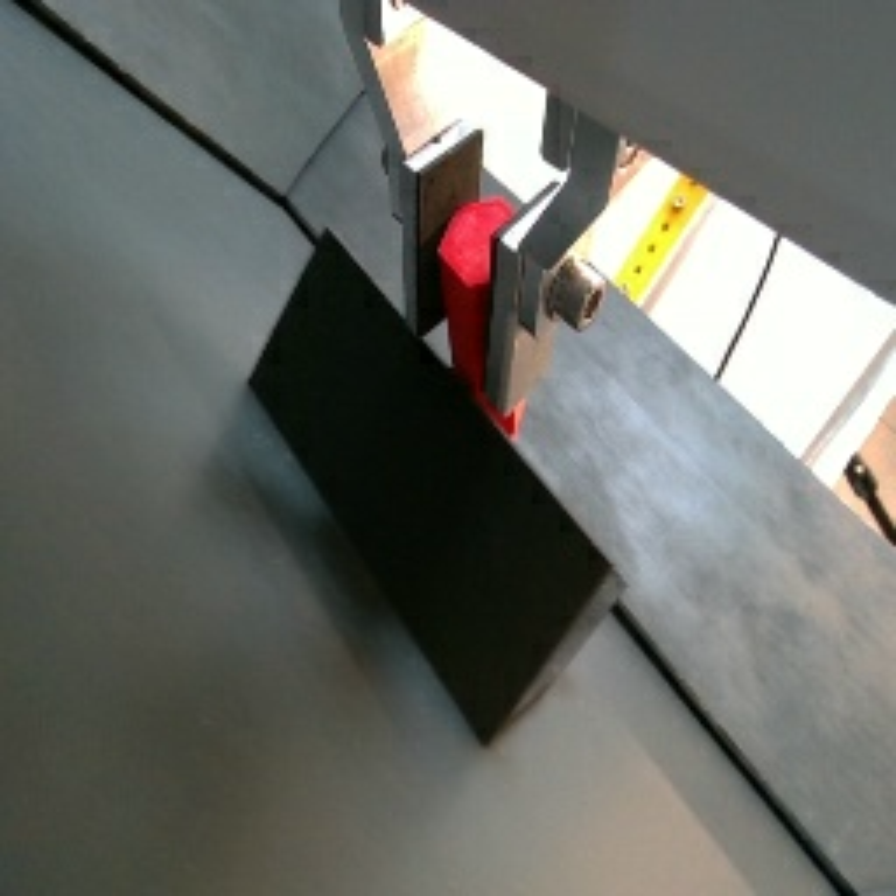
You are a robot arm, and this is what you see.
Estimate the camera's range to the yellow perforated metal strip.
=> roughly 20.4 in
